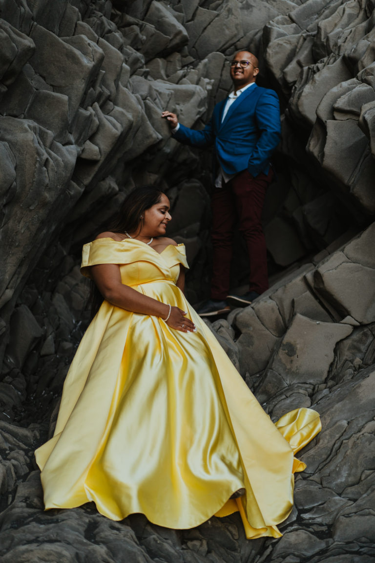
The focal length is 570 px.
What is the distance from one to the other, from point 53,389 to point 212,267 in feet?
7.52

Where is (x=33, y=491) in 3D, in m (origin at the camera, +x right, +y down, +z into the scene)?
(-0.70, 0.96, 2.60)

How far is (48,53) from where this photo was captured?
402 centimetres

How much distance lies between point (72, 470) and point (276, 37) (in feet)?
16.2

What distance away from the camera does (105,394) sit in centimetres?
286

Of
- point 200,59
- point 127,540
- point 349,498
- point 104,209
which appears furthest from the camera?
point 200,59

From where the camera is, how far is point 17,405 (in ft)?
13.5

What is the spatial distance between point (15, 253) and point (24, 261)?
0.17 metres

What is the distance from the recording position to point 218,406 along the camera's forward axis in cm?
284

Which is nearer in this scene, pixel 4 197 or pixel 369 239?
pixel 4 197

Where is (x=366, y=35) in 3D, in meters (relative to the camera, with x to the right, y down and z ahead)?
(1.59, -2.18, 5.04)

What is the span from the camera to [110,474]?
8.24 feet

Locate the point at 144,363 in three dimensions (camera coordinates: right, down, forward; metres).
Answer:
(-0.22, 0.42, 2.93)

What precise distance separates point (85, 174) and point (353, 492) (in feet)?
9.95

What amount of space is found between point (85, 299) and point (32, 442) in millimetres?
2248

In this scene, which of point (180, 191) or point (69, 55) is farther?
point (180, 191)

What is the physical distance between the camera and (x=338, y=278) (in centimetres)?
443

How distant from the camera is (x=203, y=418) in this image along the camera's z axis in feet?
9.11

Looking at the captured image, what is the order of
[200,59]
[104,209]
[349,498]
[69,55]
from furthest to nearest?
[200,59]
[104,209]
[69,55]
[349,498]

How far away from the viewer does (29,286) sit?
4789 millimetres

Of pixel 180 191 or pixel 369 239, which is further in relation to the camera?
pixel 180 191

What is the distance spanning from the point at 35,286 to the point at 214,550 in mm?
2961

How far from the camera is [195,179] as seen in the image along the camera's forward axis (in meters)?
6.28
